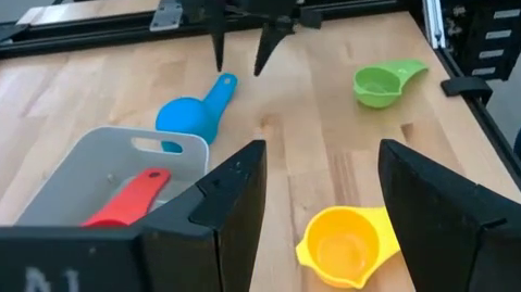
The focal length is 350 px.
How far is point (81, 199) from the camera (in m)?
0.346
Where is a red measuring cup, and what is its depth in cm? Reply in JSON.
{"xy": [127, 206], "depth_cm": 30.7}
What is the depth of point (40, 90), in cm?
53.3
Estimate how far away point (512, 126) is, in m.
1.384
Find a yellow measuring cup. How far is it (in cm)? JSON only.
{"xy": [347, 244], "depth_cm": 31.8}
